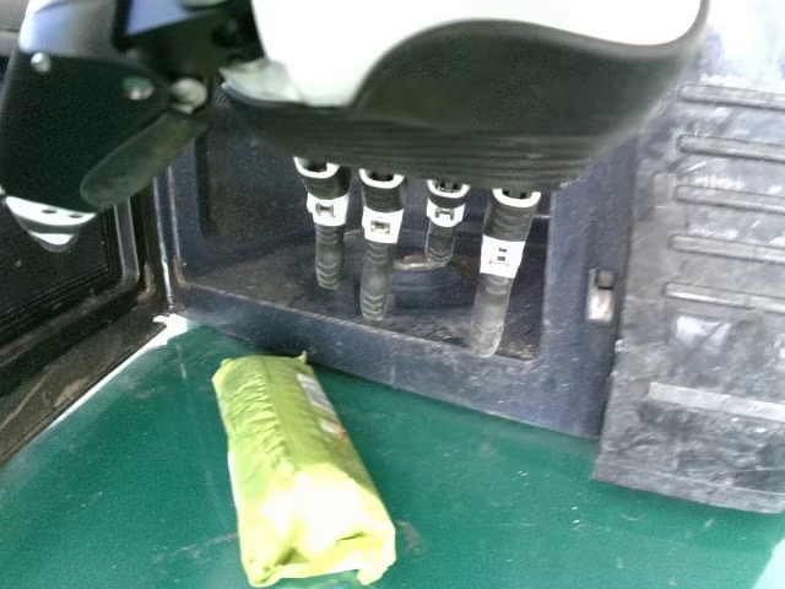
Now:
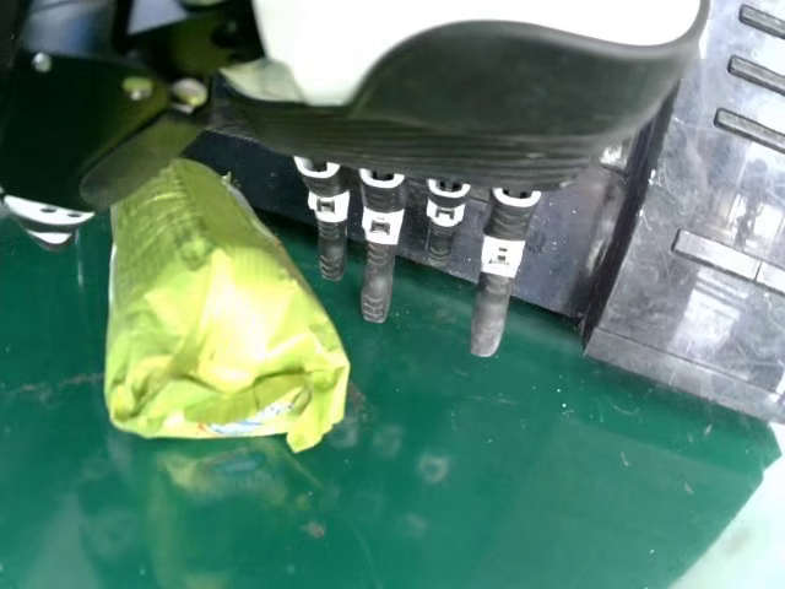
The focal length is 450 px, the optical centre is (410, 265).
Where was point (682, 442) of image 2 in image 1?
[679, 539]
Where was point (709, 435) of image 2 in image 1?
[709, 527]
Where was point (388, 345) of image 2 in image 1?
[437, 489]
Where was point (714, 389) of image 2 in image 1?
[705, 494]
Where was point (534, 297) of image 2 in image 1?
[558, 427]
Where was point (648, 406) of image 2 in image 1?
[653, 511]
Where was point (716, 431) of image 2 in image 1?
[716, 524]
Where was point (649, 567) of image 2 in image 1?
out of view
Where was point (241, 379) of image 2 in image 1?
[326, 545]
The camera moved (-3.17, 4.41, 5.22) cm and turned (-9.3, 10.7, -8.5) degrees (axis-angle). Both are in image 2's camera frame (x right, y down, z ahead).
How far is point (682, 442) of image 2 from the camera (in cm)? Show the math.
Same point in image 1: (679, 539)
Lens distortion: too large to triangulate
Depth by eye ~ 14.3 cm
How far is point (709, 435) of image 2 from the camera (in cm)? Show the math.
Same point in image 1: (709, 527)
Lens distortion: too large to triangulate
Depth by eye ~ 15.0 cm
